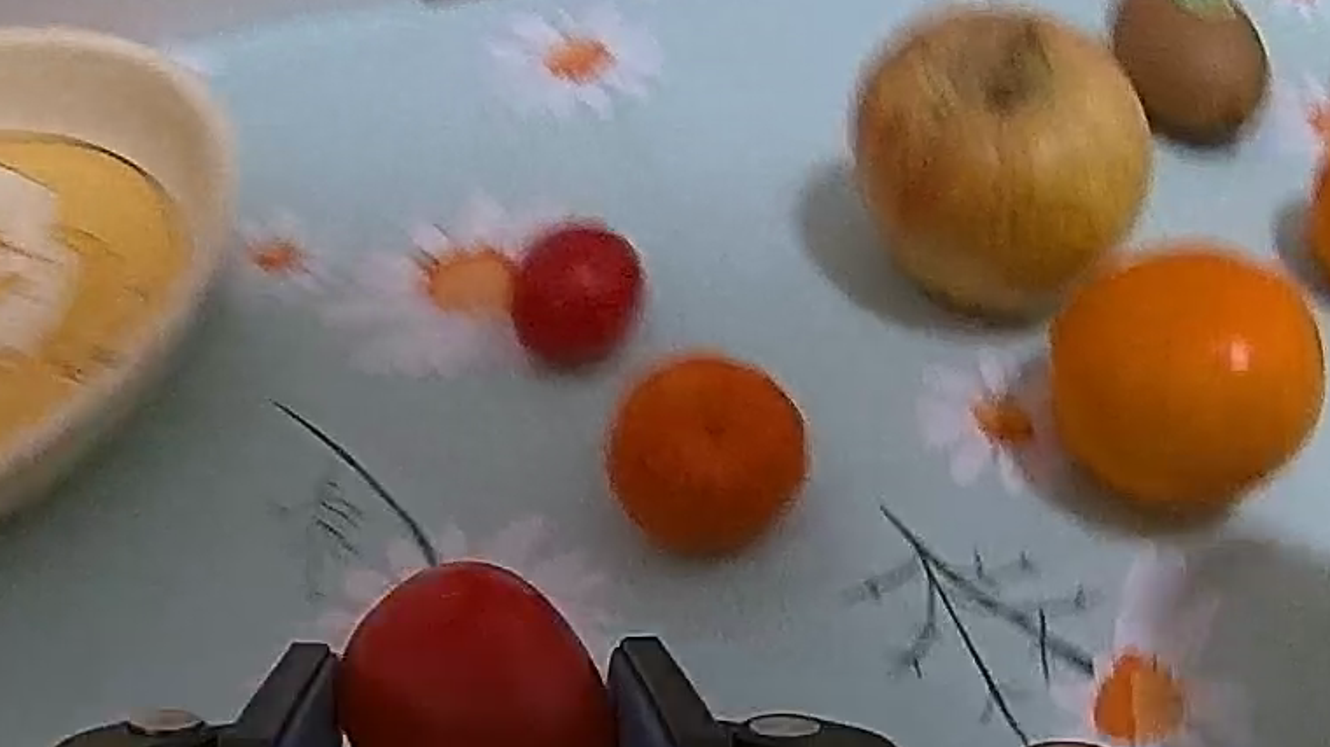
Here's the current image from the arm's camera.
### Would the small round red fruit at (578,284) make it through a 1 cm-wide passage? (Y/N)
N

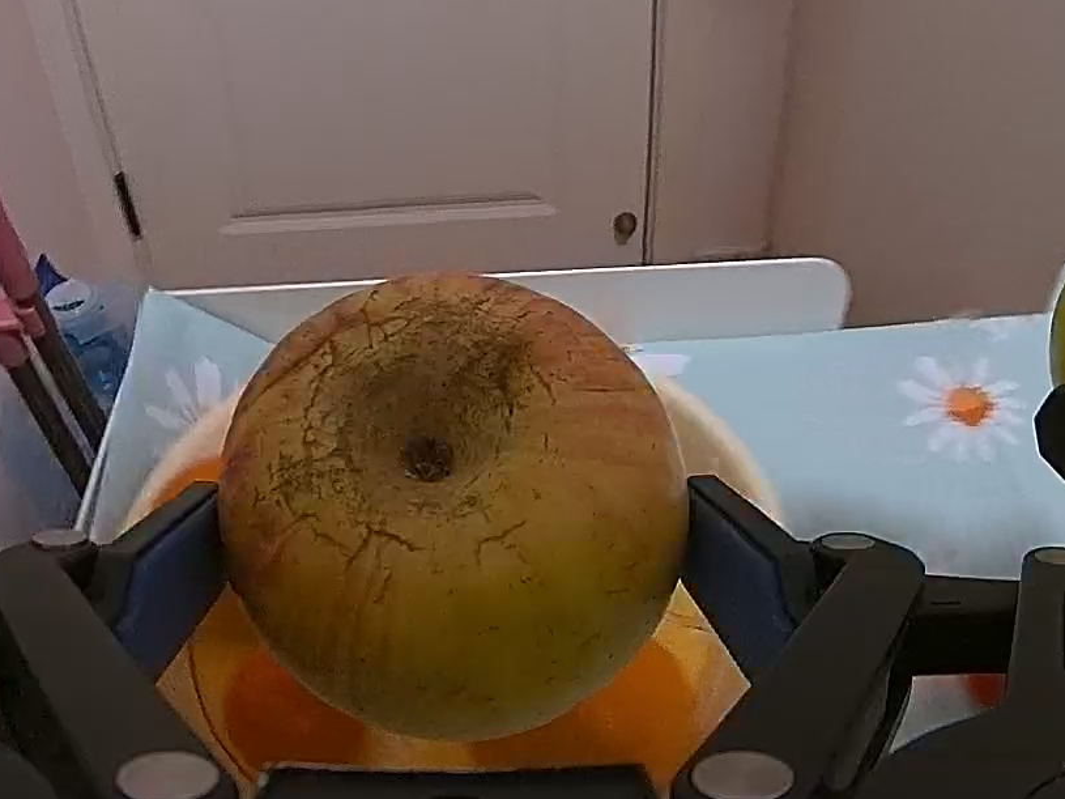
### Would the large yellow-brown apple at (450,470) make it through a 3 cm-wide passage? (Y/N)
N

